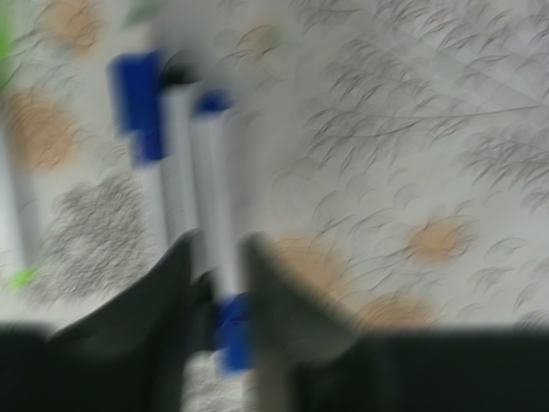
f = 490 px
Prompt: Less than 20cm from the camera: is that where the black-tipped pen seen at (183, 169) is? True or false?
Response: True.

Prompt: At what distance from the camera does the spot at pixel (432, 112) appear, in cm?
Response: 15.5

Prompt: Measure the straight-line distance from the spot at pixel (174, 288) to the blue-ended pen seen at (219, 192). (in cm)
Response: 6.4

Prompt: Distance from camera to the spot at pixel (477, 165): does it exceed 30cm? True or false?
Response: False.

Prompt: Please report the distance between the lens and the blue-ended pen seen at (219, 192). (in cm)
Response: 16.0

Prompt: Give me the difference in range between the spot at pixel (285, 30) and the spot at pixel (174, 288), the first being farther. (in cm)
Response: 4.5

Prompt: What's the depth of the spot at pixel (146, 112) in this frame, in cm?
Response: 14.3

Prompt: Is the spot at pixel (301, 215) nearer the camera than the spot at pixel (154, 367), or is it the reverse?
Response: spot at pixel (154, 367)

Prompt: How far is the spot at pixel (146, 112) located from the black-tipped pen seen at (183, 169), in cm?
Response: 2.3

